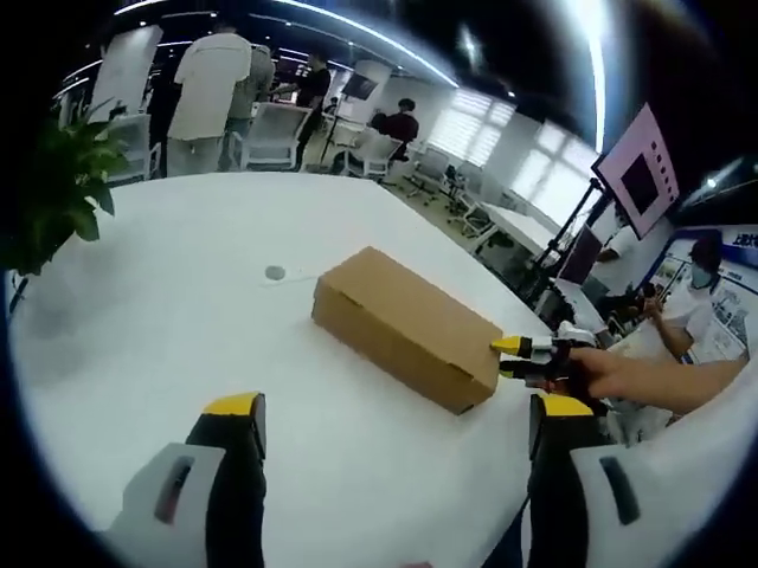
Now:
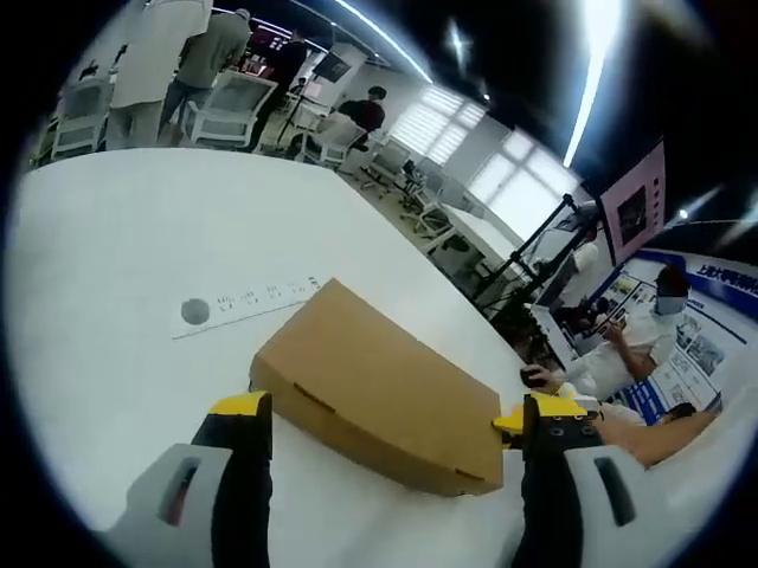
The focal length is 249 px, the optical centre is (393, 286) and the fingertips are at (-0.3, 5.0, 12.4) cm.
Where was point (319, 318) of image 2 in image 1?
[359, 264]
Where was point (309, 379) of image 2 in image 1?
[350, 291]
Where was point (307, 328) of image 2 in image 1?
[351, 267]
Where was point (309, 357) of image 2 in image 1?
[351, 281]
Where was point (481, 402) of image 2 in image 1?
[481, 330]
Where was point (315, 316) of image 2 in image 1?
[357, 262]
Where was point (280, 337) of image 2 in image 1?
[334, 270]
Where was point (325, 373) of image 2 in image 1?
[360, 289]
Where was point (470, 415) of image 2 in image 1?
[470, 335]
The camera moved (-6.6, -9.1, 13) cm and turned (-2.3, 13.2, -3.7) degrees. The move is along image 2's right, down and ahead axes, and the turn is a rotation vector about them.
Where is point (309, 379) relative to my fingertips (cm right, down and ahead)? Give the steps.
In image 1: (350, 291)
Lens distortion: too large to triangulate
Estimated depth ~ 19.0 cm
Right of the camera ~ -7.1 cm
Down from the camera ~ 7.8 cm
From the fingertips = (right, down, depth) - fingertips = (-7.1, 7.8, 19.0) - (-0.3, 5.0, 12.4) = (-6.8, 2.8, 6.6) cm
Between the fingers? no
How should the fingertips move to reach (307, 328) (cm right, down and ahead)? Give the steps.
In image 1: (351, 267)
Lens distortion: small
Corrected for the turn = (351, 267) rotated by (2.3, -13.2, 3.7) degrees = (290, 250)
Disparity in y = 250 - 328 = -78 px
Pixels from centre = 250 - 286 = -36 px
Depth = (focal length * move down - pixels from centre * move ahead) / disparity = (249 * (-9.1) - (-36) * 13) / (-78) = (-2265.9 - (-468)) / (-78) = -1797.9 / (-78) = 23.1 cm
Right of the camera ~ -8.5 cm
Down from the camera ~ 4.1 cm
From the fingertips = (right, down, depth) - fingertips = (-8.5, 4.1, 23.1) - (-0.3, 5.0, 12.4) = (-8.2, -0.9, 10.7) cm
Between the fingers? no
